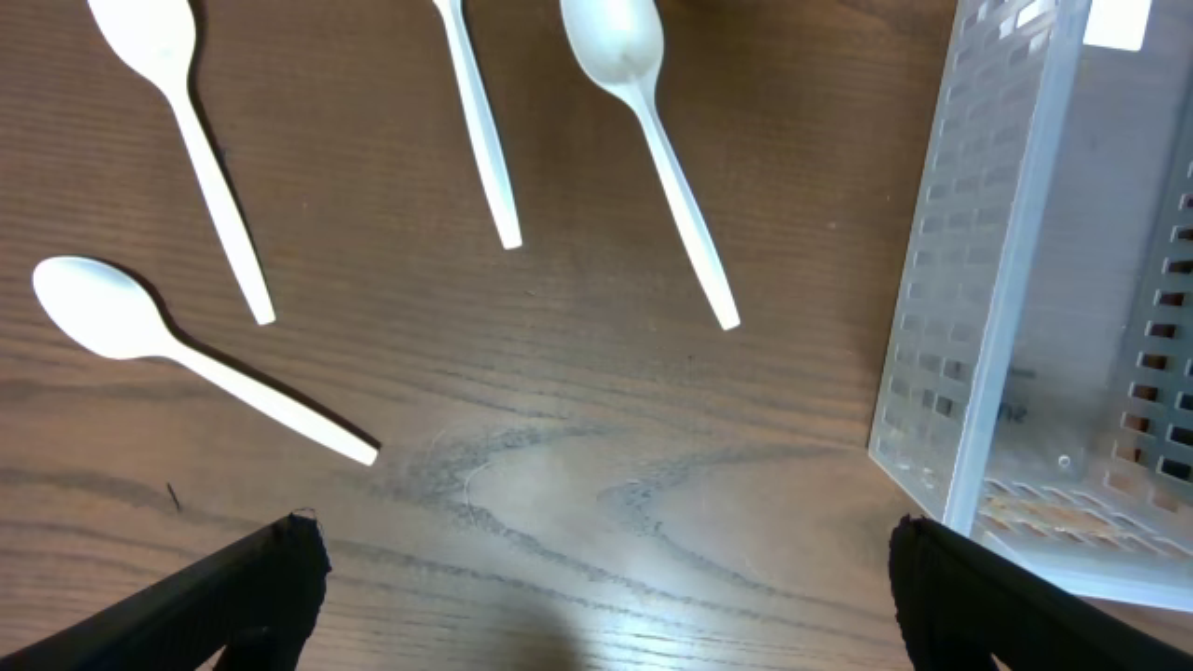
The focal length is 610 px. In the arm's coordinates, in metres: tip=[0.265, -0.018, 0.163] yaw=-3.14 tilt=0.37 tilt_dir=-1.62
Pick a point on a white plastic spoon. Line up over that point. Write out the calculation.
White plastic spoon: at (97, 301)
Going straight down, the gripper lands at: (590, 377)
Gap right in the picture ≈ -0.217 m
Gap up in the picture ≈ 0.031 m
Picture right, in the arm's axes = (cos(yaw), sin(yaw)) = (cos(-3.14), sin(-3.14)) = (-1.000, -0.002)
Picture up, in the arm's axes = (-sin(yaw), cos(yaw)) = (0.002, -1.000)
Move = gap right × picture right + gap up × picture up = -0.217 × (-1.000, -0.002) + 0.031 × (0.002, -1.000) = (0.217, -0.031) m
Goal = tip + move = (0.265, -0.018) + (0.217, -0.031) = (0.482, -0.049) m
Length of the move = √(0.217² + (-0.031)²) = 0.219 m
Lined up to begin with (within 0.02 m)? 0.219 ≥ 0.02, so no
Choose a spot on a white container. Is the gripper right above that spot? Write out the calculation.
White container: at (1033, 431)
Going straight down, the gripper lands at: (590, 377)
Gap right in the picture ≈ 0.202 m
Gap up in the picture ≈ -0.021 m
Picture right, in the arm's axes = (cos(yaw), sin(yaw)) = (cos(-3.14), sin(-3.14)) = (-1.000, -0.002)
Picture up, in the arm's axes = (-sin(yaw), cos(yaw)) = (0.002, -1.000)
Move = gap right × picture right + gap up × picture up = 0.202 × (-1.000, -0.002) + (-0.021) × (0.002, -1.000) = (-0.202, 0.021) m
Goal = tip + move = (0.265, -0.018) + (-0.202, 0.021) = (0.063, 0.003) m
Length of the move = √((-0.202)² + 0.021²) = 0.203 m
Lined up (within 0.02 m)? 0.203 ≥ 0.02, so no
